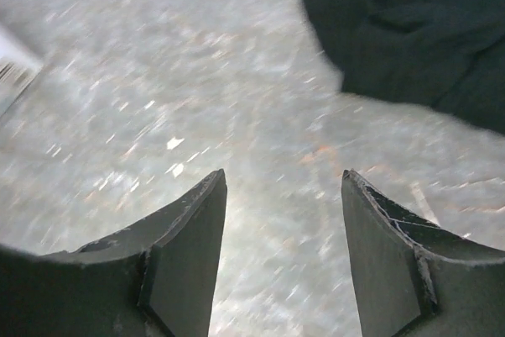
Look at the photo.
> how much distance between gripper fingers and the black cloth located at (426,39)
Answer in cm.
18.9 cm.
